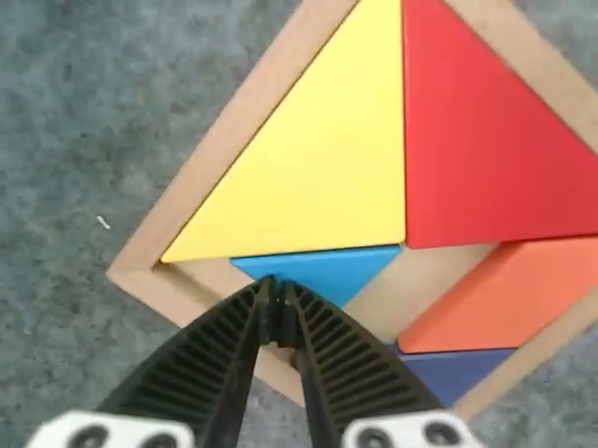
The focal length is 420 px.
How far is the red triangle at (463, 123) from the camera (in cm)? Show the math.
Actual size: about 4.1 cm
Edges: (404, 124), (563, 122)
Size in the image = sqrt((563 - 404)^2 + (124 - 122)^2) = 159 px
Distance from the camera = focal length * actual size / size in the image = 420 * 4.1 / 159 = 10.8 cm
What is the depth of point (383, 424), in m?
0.074
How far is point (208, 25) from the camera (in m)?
0.109
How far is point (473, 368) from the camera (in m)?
0.139
